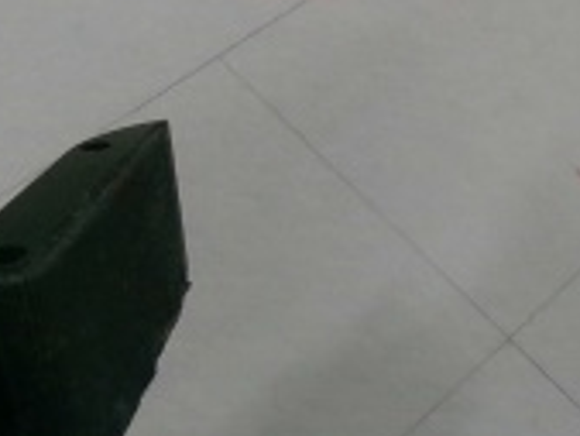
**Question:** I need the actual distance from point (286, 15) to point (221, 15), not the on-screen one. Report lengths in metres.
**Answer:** approximately 0.016 m

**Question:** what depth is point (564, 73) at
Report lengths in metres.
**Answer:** approximately 0.165 m

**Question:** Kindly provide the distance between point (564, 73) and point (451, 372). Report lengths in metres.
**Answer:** approximately 0.076 m

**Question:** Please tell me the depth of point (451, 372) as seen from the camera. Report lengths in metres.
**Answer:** approximately 0.135 m

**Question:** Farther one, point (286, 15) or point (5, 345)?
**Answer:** point (286, 15)

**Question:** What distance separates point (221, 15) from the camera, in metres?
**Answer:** approximately 0.184 m

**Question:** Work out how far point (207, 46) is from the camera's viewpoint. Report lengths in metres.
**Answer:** approximately 0.180 m

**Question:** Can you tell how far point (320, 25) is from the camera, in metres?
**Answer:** approximately 0.179 m

